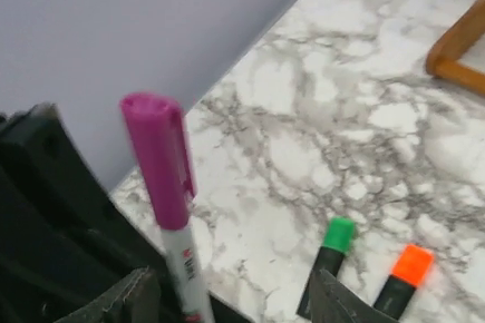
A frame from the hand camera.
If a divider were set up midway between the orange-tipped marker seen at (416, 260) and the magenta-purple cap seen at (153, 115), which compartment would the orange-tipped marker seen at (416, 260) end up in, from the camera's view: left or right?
right
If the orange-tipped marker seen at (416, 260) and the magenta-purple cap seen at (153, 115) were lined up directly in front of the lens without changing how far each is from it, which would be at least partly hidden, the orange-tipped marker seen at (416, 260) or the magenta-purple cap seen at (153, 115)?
the orange-tipped marker
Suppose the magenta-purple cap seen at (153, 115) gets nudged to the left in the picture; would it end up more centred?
no
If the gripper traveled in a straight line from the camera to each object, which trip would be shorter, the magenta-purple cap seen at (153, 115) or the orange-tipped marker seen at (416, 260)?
the magenta-purple cap
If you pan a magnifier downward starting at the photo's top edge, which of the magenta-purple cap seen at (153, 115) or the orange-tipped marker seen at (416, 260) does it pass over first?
the magenta-purple cap
